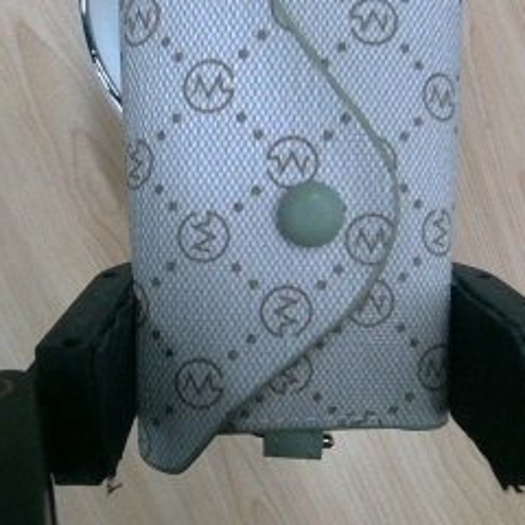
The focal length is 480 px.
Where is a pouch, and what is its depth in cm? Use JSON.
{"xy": [289, 219], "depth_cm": 7.8}
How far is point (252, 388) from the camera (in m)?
0.082
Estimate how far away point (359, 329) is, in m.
0.083
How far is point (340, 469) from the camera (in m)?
0.268
